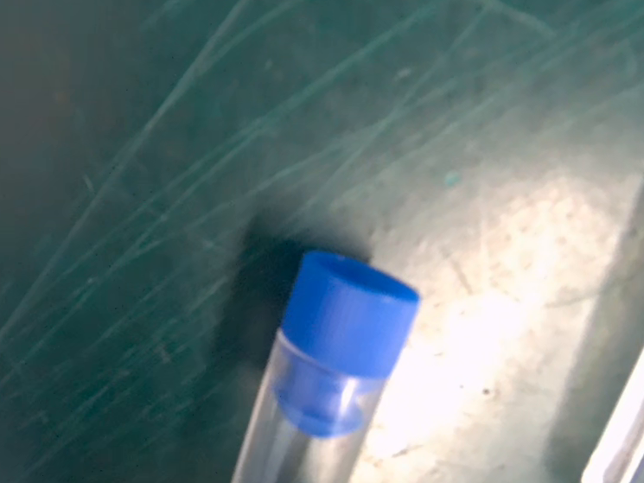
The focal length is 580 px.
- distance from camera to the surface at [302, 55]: 72 millimeters
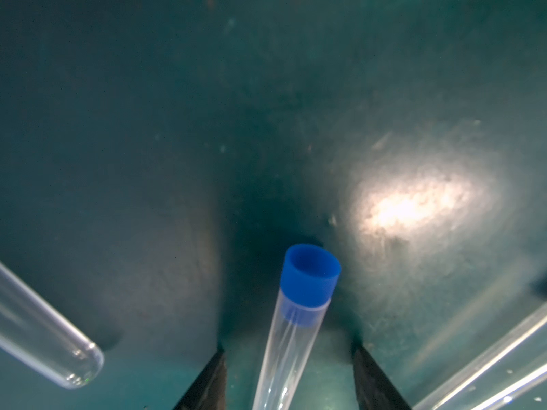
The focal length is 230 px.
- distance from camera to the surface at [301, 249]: 69 millimeters
